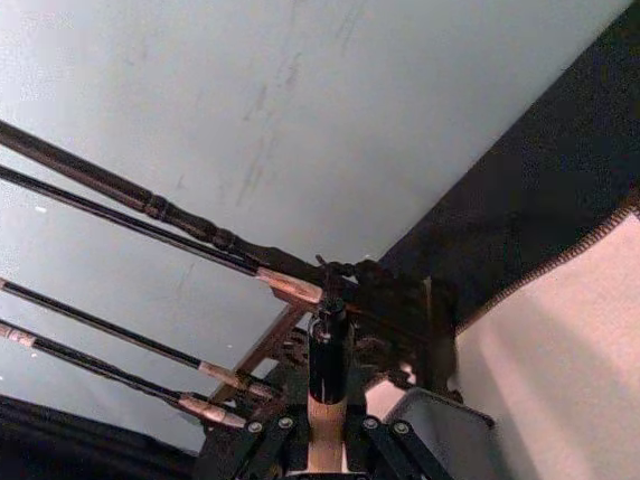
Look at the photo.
[request] Is the spot at pixel (10, 395) set back farther from the camera than the spot at pixel (555, 425)? True or false?
[reply] True
[request] Depth estimate for the spot at pixel (227, 348), please. (Unit: m) A rough figure will do.
[reply] I'd say 0.66 m.
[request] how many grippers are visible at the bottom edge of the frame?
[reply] just one
[request] What is the distance between the camera and the spot at (326, 357), in m? A rough figure will do.
[reply] That's 0.12 m.
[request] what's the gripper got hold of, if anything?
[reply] a black and tan cylindrical object
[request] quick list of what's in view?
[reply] A dark carved wooden rack, several long thin dark rods with lighter sections, a pale scuffed wall, a grey bin-like object, a light surface with a stitched edge, and the gripper holding a black and tan object.
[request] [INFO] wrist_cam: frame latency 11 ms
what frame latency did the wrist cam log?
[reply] The wrist cam logged a frame latency of 11 ms.
[request] How far away from the viewer does the spot at pixel (49, 83) sit, in m? A rough figure will do.
[reply] 0.37 m.
